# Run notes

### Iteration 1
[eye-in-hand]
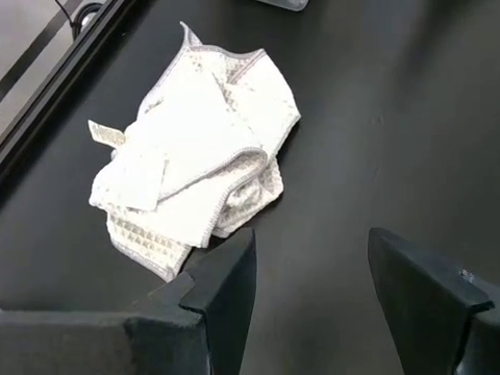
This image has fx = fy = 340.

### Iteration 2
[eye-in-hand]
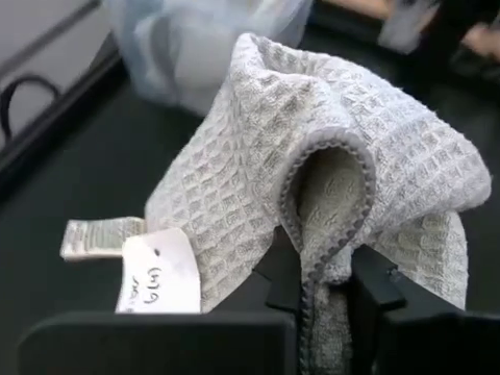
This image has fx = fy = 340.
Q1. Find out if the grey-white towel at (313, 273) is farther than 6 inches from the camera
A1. no

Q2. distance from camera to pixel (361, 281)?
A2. approx. 2.7 inches

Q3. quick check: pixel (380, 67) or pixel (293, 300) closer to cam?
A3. pixel (293, 300)

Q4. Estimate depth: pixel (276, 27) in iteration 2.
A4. approx. 10.9 inches

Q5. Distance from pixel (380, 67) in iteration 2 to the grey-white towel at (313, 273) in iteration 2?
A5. approx. 18.5 inches

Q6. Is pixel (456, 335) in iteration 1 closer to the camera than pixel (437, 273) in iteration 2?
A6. yes

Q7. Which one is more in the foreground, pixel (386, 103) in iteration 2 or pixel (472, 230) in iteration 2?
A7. pixel (386, 103) in iteration 2

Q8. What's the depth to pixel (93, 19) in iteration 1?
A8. approx. 15.4 inches

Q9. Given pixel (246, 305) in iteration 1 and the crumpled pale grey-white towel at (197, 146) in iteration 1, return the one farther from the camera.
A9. the crumpled pale grey-white towel at (197, 146) in iteration 1

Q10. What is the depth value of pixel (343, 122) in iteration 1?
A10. approx. 12.7 inches

